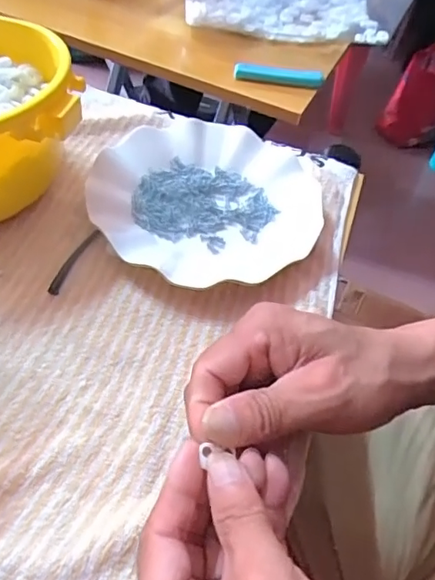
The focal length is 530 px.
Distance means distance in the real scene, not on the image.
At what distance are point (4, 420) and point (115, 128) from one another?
0.29m

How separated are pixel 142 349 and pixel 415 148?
1.28 metres

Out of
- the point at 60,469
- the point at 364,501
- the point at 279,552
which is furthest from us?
the point at 364,501

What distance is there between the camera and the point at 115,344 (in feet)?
1.12

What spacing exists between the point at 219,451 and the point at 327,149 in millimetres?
1220

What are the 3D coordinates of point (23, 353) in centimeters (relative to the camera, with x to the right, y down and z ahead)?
(-12.3, 4.0, 33.1)

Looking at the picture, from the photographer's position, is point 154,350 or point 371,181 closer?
point 154,350

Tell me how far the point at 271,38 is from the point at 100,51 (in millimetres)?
216

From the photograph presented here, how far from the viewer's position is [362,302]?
104.0 centimetres

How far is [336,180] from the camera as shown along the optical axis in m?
0.48

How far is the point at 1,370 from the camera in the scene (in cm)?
32.0

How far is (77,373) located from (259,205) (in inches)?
8.01

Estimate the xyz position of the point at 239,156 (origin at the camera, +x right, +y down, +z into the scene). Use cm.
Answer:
(2.0, -12.0, 46.9)

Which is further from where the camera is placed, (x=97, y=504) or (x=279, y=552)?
(x=97, y=504)

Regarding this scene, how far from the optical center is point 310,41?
2.162 ft

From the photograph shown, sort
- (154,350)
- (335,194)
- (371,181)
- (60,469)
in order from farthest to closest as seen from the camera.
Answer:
(371,181), (335,194), (154,350), (60,469)

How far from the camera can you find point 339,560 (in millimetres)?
410

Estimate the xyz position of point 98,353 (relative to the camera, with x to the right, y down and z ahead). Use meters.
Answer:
(-0.076, 0.041, 0.339)

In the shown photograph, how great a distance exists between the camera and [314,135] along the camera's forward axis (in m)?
1.34

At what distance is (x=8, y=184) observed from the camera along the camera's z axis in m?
0.36

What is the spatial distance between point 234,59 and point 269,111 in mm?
97

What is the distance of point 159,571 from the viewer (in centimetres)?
22.3

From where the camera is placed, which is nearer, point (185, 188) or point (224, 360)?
point (224, 360)
